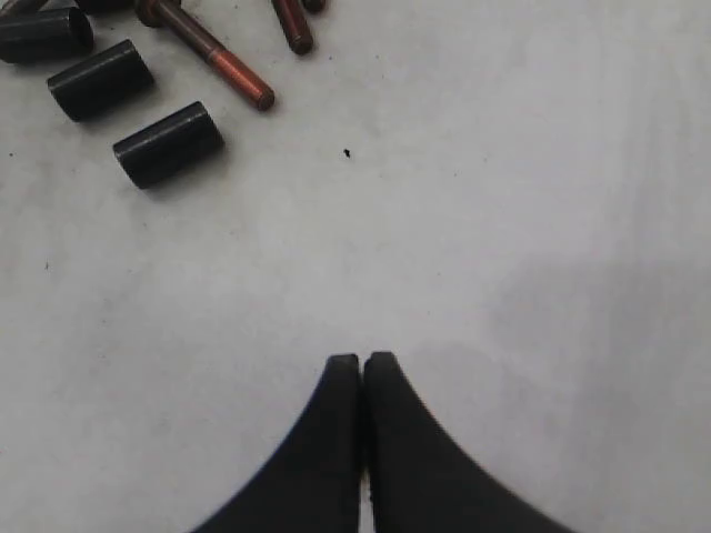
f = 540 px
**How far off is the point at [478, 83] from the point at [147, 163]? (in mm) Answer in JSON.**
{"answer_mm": 121}

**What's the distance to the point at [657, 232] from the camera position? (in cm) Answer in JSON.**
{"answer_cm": 17}

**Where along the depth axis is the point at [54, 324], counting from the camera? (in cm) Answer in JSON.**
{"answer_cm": 18}

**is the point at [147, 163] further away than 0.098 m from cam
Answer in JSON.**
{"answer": true}

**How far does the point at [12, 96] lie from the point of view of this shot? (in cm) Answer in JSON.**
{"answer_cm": 22}

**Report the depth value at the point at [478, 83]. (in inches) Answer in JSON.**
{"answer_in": 8}

